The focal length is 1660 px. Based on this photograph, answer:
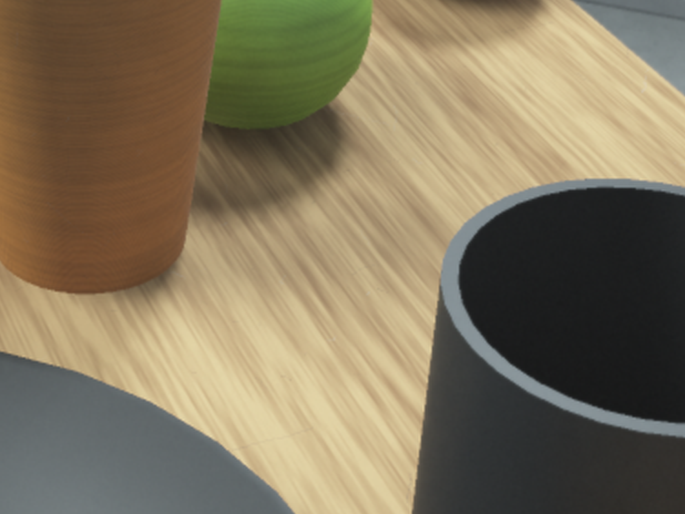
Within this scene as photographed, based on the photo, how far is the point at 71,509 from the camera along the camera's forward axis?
342 mm

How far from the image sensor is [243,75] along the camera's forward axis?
0.455 m

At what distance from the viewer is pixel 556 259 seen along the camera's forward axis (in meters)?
0.321

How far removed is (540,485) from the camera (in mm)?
271

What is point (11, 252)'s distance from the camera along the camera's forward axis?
420 mm

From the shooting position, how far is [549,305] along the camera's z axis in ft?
1.074

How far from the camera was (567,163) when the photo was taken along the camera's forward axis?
0.486m

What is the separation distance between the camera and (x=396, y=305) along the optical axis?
0.426 m
